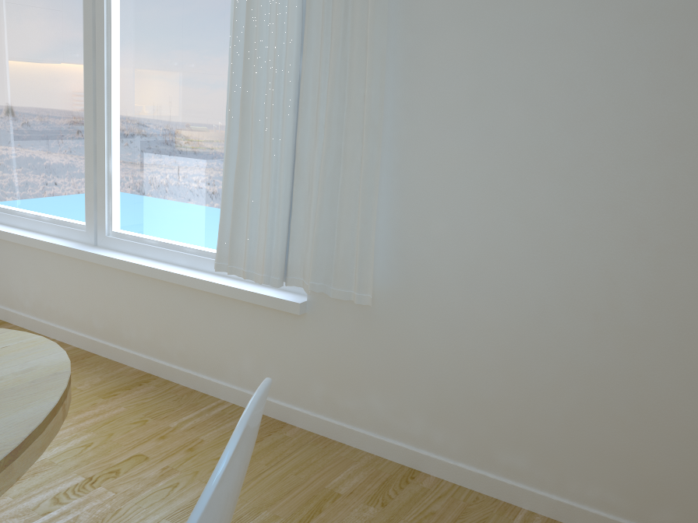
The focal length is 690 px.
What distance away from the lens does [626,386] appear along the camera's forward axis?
218cm

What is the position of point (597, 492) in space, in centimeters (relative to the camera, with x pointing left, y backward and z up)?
(-80, -229, -74)

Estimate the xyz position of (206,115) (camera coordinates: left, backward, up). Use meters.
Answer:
(0.64, -3.02, 0.65)

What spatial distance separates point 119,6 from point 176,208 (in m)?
1.00

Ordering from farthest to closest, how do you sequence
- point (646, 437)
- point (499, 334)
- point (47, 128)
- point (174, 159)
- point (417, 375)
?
point (47, 128) → point (174, 159) → point (417, 375) → point (499, 334) → point (646, 437)

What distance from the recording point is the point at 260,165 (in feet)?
8.74

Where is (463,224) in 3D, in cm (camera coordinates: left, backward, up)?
(-39, -237, 13)

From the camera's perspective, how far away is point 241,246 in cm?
276

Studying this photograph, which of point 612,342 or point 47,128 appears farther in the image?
point 47,128

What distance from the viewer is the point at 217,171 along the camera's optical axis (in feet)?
9.96

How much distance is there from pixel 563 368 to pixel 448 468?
59 centimetres

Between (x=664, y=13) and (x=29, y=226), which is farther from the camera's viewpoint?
(x=29, y=226)

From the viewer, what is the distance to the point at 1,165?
3.88m

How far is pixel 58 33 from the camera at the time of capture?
3447 millimetres

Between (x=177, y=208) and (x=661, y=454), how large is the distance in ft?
7.24

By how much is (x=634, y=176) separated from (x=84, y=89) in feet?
8.52

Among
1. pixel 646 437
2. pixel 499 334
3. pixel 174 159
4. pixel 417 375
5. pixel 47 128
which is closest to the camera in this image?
pixel 646 437

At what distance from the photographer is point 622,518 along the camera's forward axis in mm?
2260

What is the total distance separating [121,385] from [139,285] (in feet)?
1.55

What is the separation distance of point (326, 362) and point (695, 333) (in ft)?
4.36

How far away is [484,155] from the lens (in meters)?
2.29

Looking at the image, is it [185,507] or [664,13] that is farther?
[185,507]

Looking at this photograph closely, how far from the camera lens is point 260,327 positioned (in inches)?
115
